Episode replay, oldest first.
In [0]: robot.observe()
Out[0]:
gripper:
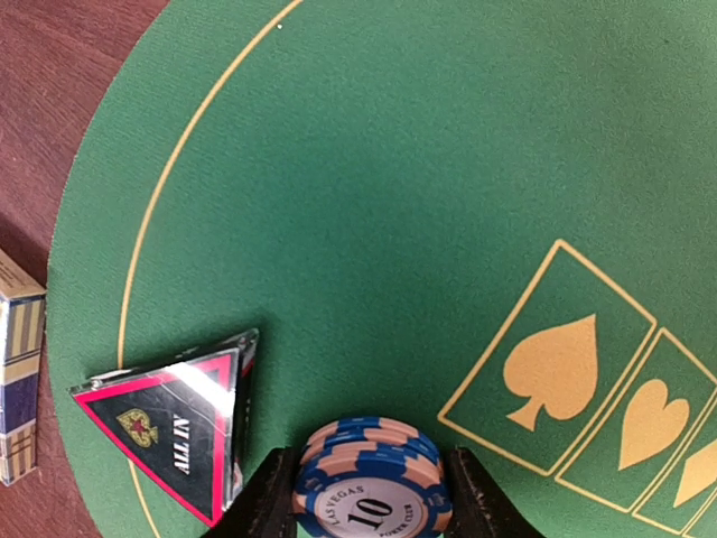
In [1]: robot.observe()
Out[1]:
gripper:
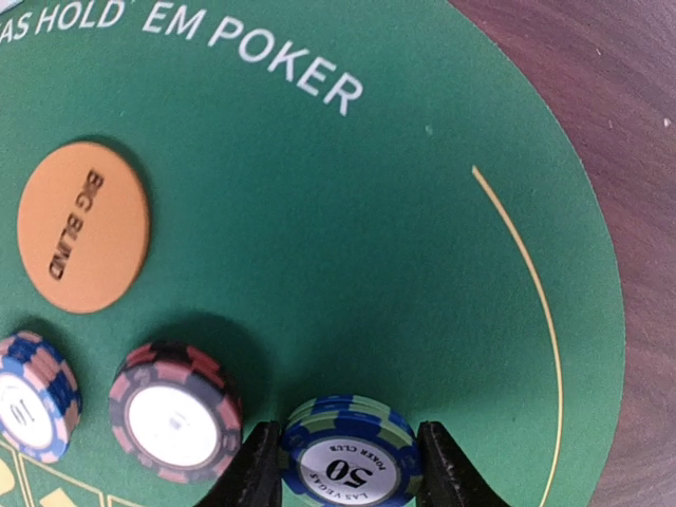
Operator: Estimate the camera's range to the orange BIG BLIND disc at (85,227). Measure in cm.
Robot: It's about 8.3 cm away.
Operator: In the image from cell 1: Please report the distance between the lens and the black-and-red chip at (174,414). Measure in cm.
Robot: It's about 8.1 cm away.
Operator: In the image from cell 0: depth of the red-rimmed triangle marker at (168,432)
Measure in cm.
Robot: Roughly 8.6 cm.
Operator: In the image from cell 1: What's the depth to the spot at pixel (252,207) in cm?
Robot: Approximately 9.2 cm.
